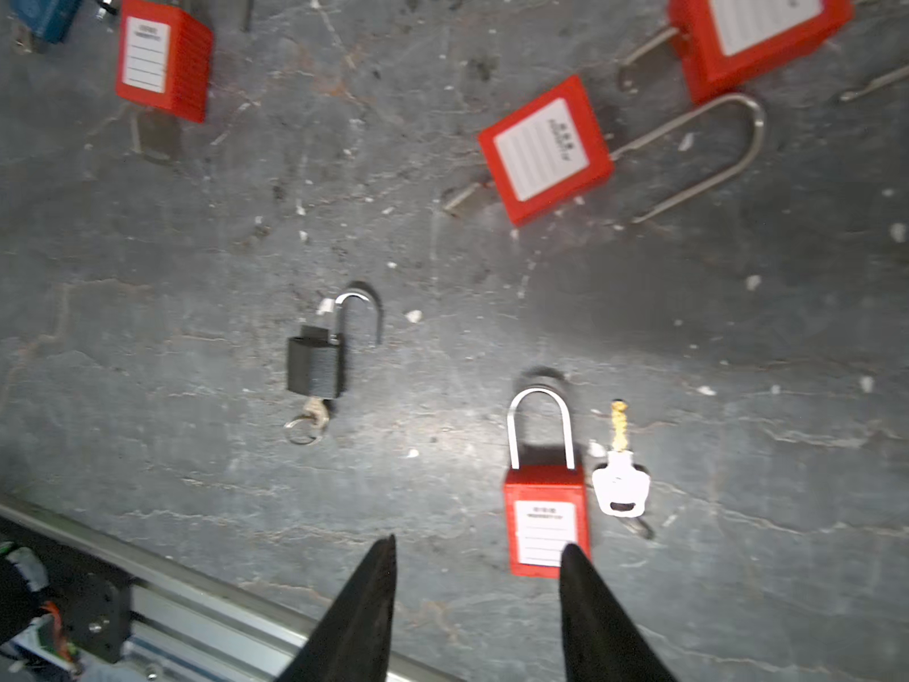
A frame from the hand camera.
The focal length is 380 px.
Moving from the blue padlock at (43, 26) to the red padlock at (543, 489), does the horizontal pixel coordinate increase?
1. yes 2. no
1
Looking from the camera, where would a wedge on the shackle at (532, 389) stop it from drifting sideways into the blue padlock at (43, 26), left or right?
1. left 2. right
1
